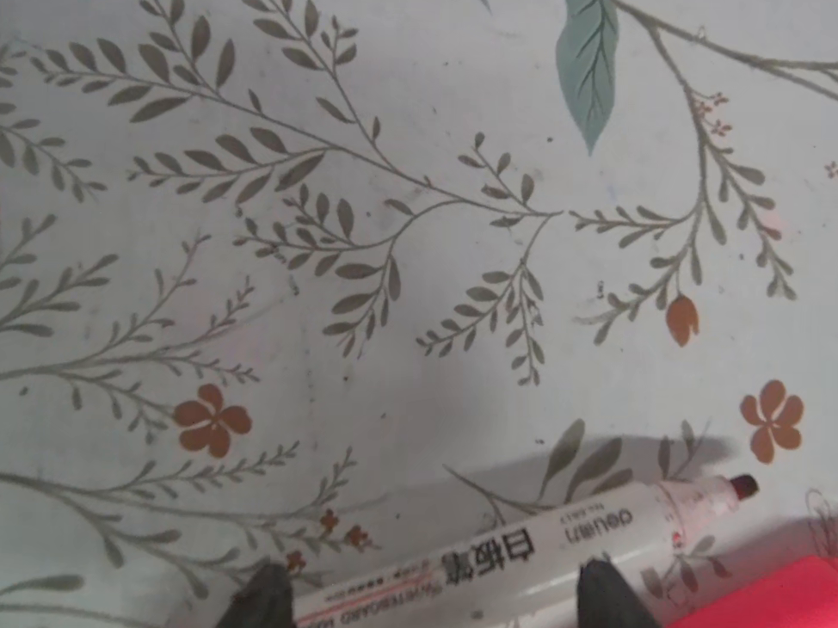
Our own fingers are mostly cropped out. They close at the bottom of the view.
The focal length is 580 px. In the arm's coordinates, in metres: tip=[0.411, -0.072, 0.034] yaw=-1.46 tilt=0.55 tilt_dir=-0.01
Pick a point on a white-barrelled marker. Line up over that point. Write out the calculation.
White-barrelled marker: at (496, 564)
Spot straight below the gripper: (427, 538)
Offset right in the picture ≈ 0.014 m
Offset up in the picture ≈ -0.004 m
Picture right, in the arm's axes = (cos(yaw), sin(yaw)) = (cos(-1.46), sin(-1.46)) = (0.111, -0.994)
Picture up, in the arm's axes = (-sin(yaw), cos(yaw)) = (0.994, 0.111)
Move = offset right · picture right + offset up · picture up = 0.014 · (0.111, -0.994) + (-0.004) · (0.994, 0.111) = (-0.002, -0.014) m
Goal = tip + move = (0.411, -0.072) + (-0.002, -0.014) = (0.409, -0.086) m
Distance to move = √((-0.002)² + (-0.014)²) = 0.014 m
Lined up to begin with (within 0.02 m)? 0.014 < 0.02, so yes
